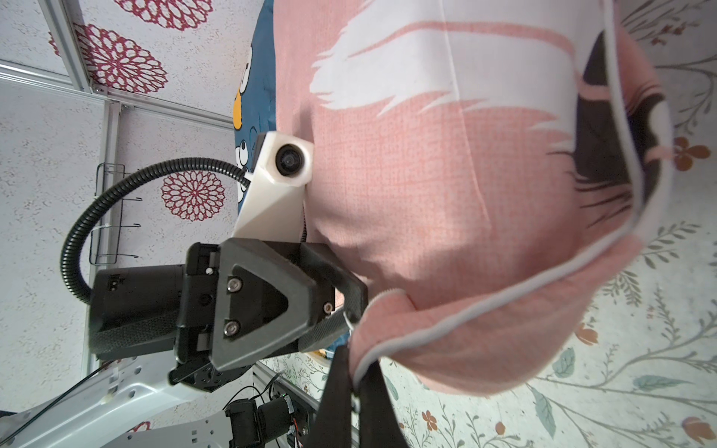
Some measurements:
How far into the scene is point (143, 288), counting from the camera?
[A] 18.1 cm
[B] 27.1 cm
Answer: [A] 18.1 cm
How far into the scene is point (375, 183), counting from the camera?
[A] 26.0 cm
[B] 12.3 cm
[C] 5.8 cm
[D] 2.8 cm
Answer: [B] 12.3 cm
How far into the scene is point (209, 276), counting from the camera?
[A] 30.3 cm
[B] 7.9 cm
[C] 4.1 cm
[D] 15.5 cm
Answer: [D] 15.5 cm
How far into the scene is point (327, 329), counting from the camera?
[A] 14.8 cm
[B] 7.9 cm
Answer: [A] 14.8 cm
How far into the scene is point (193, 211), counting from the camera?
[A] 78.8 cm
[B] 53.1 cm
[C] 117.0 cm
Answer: [A] 78.8 cm
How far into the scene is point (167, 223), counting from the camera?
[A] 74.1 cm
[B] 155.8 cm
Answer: [A] 74.1 cm
